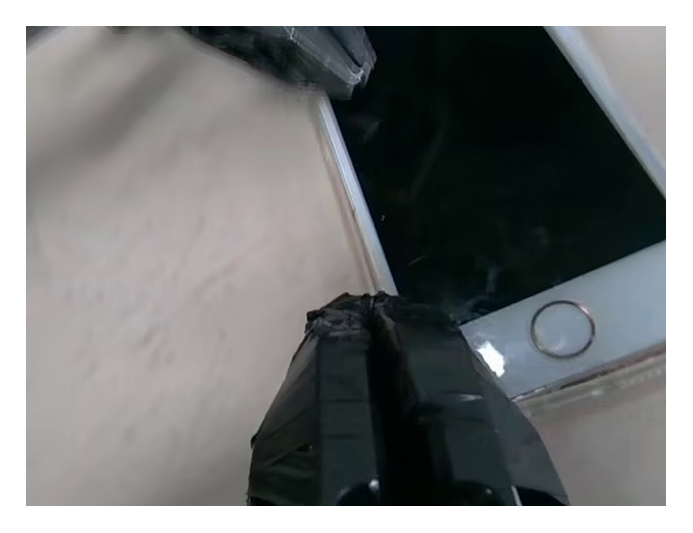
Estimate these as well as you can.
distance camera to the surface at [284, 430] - 0.063 metres
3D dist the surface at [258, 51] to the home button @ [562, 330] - 0.080 metres
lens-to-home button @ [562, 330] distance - 0.093 metres
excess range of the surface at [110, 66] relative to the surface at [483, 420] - 0.085 metres
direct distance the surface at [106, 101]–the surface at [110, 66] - 0.012 metres
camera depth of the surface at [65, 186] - 0.141 metres
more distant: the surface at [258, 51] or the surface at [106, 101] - The surface at [106, 101]
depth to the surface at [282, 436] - 0.062 metres
